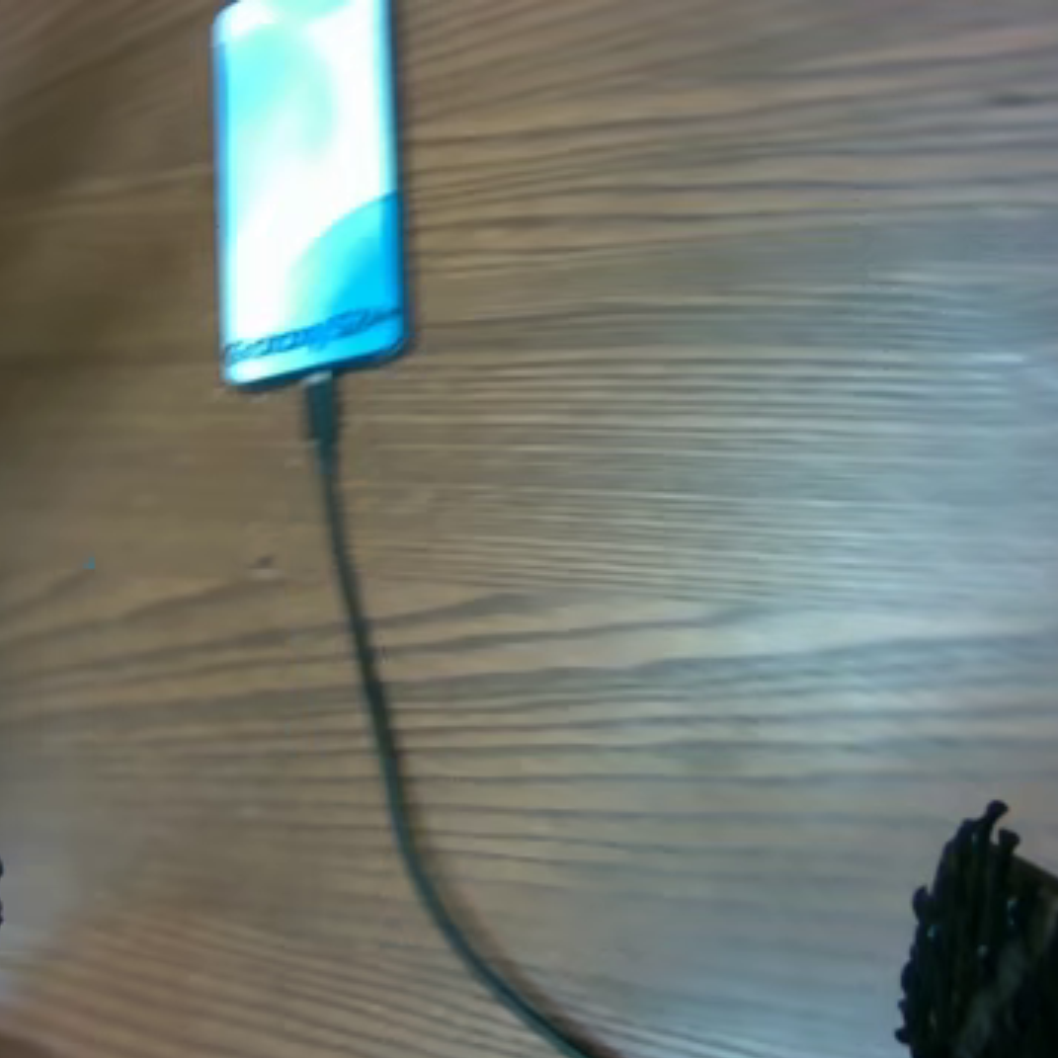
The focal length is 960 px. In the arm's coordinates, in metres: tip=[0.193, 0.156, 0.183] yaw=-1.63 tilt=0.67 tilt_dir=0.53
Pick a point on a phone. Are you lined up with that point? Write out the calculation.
Phone: pixel (312, 277)
Spot straight below the gripper: (741, 726)
Offset right in the image ≈ -0.144 m
Offset up in the image ≈ 0.152 m
Image right, in the arm's axes = (cos(yaw), sin(yaw)) = (cos(-1.63), sin(-1.63)) = (-0.059, -0.998)
Image up, in the arm's axes = (-sin(yaw), cos(yaw)) = (0.998, -0.059)
Move = offset right × image right + offset up × image up = -0.144 × (-0.059, -0.998) + 0.152 × (0.998, -0.059) = (0.160, 0.135) m
New position = tip + move = (0.193, 0.156) + (0.160, 0.135) = (0.353, 0.291) m
Distance to move = √(0.160² + 0.135²) = 0.209 m
Lined up (within 0.02 m)? 0.209 ≥ 0.02, so no
